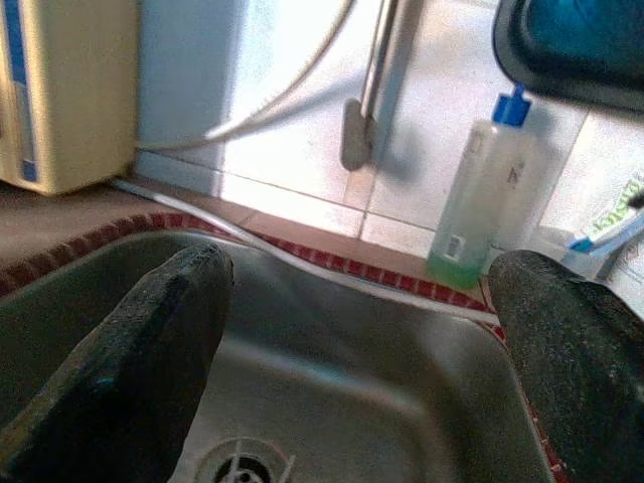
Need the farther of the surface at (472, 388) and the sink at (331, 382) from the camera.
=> The sink at (331, 382)
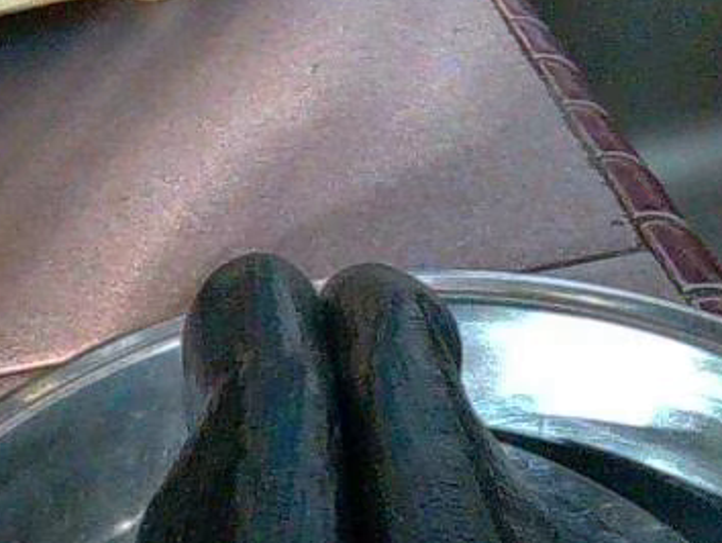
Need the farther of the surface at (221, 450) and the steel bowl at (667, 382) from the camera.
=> The steel bowl at (667, 382)
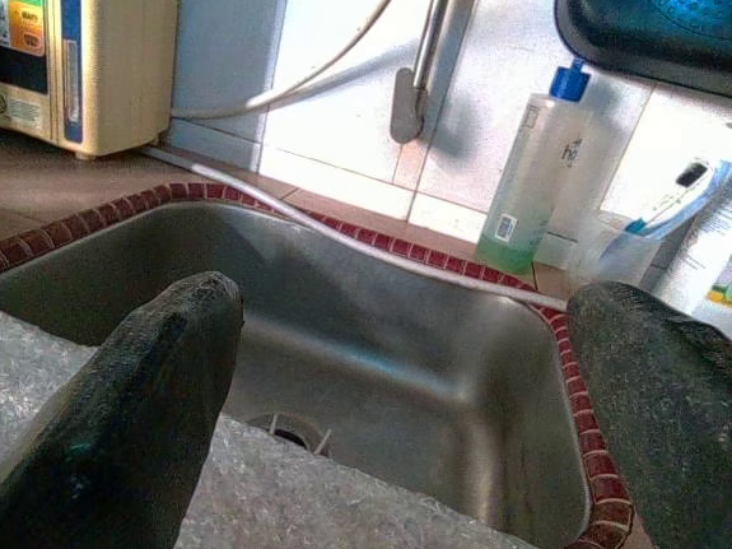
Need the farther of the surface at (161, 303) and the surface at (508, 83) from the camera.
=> The surface at (508, 83)
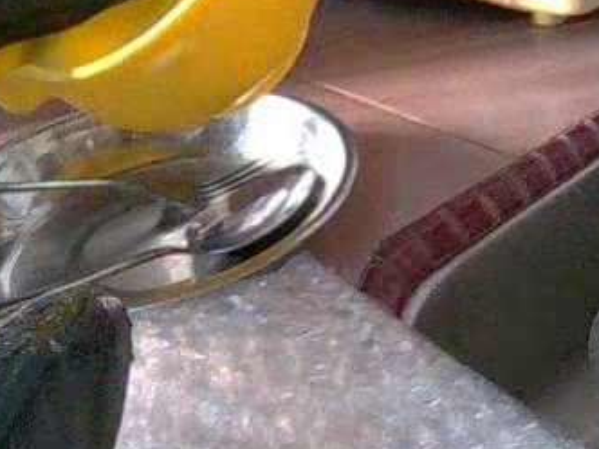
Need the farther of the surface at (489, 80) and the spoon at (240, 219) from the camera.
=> The surface at (489, 80)
